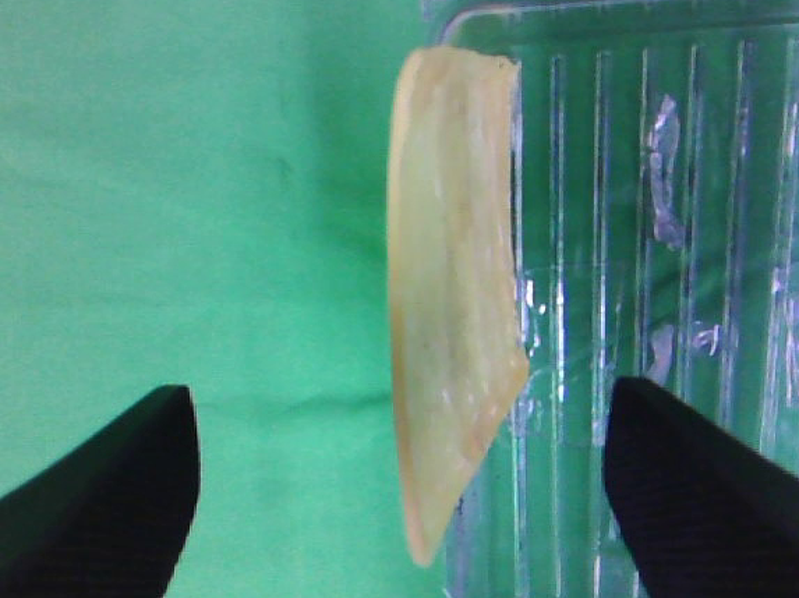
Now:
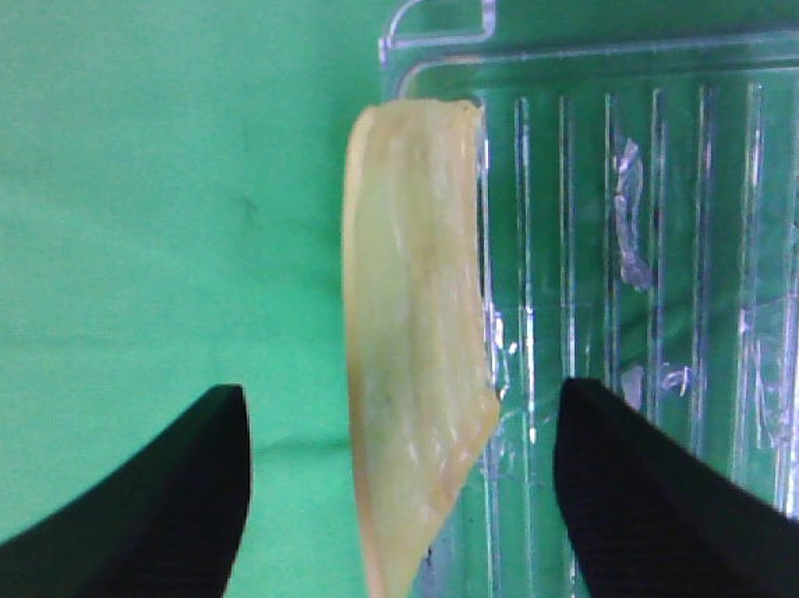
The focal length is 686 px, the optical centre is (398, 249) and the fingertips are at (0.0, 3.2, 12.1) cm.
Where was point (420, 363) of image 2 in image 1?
[456, 315]
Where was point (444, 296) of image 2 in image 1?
[478, 251]
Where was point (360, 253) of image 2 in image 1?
[404, 199]
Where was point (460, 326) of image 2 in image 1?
[493, 283]
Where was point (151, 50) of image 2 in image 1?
[190, 8]
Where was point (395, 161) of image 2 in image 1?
[437, 109]
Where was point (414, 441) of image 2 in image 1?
[449, 389]
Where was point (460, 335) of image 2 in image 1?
[493, 292]
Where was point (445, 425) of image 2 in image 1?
[477, 379]
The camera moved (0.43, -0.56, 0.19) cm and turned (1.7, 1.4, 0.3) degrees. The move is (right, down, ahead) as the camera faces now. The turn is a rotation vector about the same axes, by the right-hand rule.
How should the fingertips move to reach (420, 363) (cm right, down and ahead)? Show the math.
In image 1: (456, 315)
Lens distortion: small
Without the rotation = (456, 315) rotated by (-1.7, -1.4, -0.3) degrees = (440, 335)
Shift in y = 335 - 363 = -28 px
Pixels from centre = 335 - 249 = 86 px
Depth = (focal length · move down - pixels from centre · move ahead) / shift = (686 · (-0.56) - 86 · 0.19) / (-28) = (-384.16 - 16.34) / (-28) = -400.5 / (-28) = 14.3 cm
Right of the camera = (x - centre x) · depth / focal length = (420 - 398) · 14.3 / 686 = 0.5 cm
Down from the camera = (y - centre y) · depth / focal length = (363 - 249) · 14.3 / 686 = 2.4 cm
From the fingertips = (right, down, depth) - fingertips = (0.5, 2.4, 14.3) - (0.0, 3.2, 12.1) = (0.5, -0.8, 2.2) cm
Between the fingers? no
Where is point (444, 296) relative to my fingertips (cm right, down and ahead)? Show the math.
In image 1: (478, 251)
Lens distortion: small
Without the rotation = (478, 251) rotated by (-1.7, -1.4, -0.3) degrees = (461, 271)
Shift in y = 271 - 296 = -25 px
Pixels from centre = 271 - 249 = 22 px
Depth = (focal length · move down - pixels from centre · move ahead) / shift = (686 · (-0.56) - 22 · 0.19) / (-25) = (-384.16 - 4.18) / (-25) = -388.34 / (-25) = 15.5 cm
Right of the camera = (x - centre x) · depth / focal length = (444 - 398) · 15.5 / 686 = 1.0 cm
Down from the camera = (y - centre y) · depth / focal length = (296 - 249) · 15.5 / 686 = 1.1 cm
From the fingertips = (right, down, depth) - fingertips = (1.0, 1.1, 15.5) - (0.0, 3.2, 12.1) = (1.0, -2.1, 3.4) cm
Between the fingers? no
